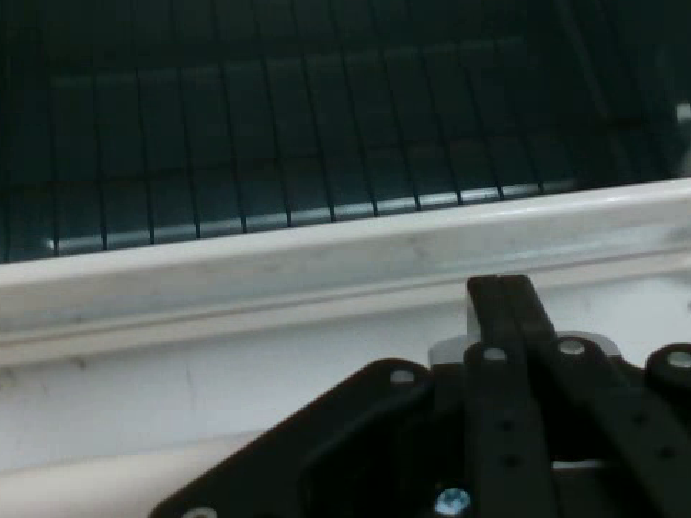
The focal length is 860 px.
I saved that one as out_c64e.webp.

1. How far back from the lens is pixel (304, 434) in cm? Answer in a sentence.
It's roughly 12.5cm from the lens.
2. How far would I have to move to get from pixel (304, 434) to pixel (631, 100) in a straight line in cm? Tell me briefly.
approx 42.7cm
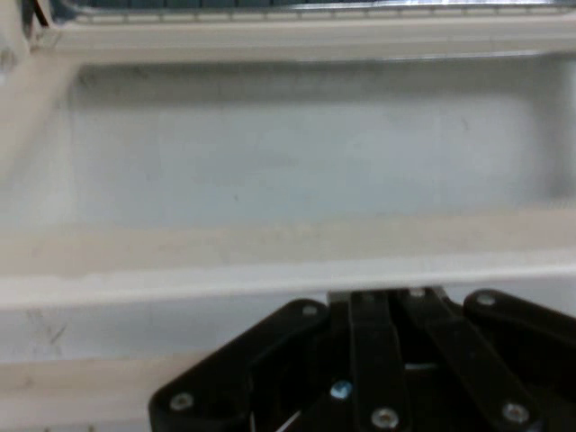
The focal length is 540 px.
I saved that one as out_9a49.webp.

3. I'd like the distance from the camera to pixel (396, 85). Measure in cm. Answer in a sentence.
Pixel (396, 85) sits about 42.3cm away.
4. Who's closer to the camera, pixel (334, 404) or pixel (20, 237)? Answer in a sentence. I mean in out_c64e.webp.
Pixel (334, 404) is closer to the camera.
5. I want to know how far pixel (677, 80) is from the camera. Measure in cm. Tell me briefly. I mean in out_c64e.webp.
Roughly 45.8cm.
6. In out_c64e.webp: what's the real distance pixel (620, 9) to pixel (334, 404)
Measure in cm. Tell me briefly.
Roughly 44.1cm.
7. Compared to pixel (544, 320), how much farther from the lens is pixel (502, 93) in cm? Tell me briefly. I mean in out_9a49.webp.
29.3cm.
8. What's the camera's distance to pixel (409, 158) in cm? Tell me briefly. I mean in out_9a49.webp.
42.4cm from the camera.
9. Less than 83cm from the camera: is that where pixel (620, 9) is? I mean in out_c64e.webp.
Yes.
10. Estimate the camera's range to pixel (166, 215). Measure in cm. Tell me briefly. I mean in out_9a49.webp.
Roughly 41.4cm from the viewpoint.
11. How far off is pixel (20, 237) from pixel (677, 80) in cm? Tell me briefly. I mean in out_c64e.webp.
About 35.8cm.
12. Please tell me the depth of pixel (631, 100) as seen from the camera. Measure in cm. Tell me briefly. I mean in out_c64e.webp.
Roughly 49.8cm.
